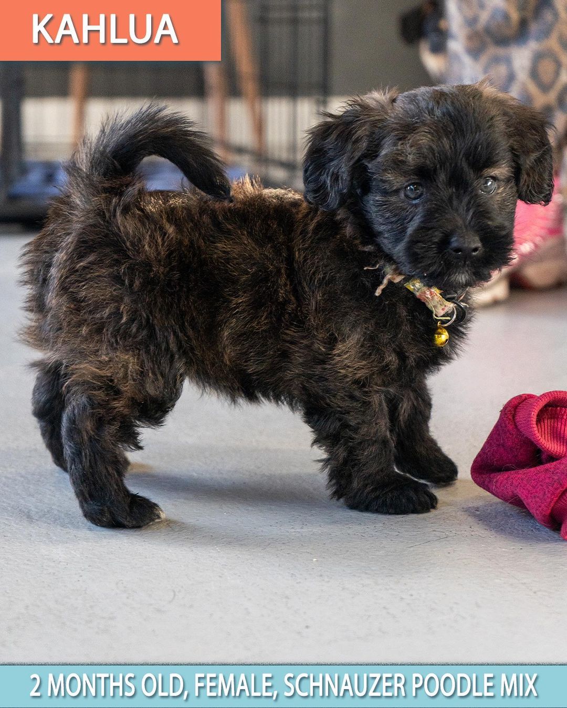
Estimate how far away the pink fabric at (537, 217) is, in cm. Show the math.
Edges: (559, 178), (514, 266)
Actual size ≈ 8.6 cm
Size in pixels = √((559 - 514)² + (266 - 178)²) = 99 px
Focal length ≈ 1880 px
Depth = focal length × actual size / size in pixels = 1880 × 8.6 / 99 = 163.3 cm
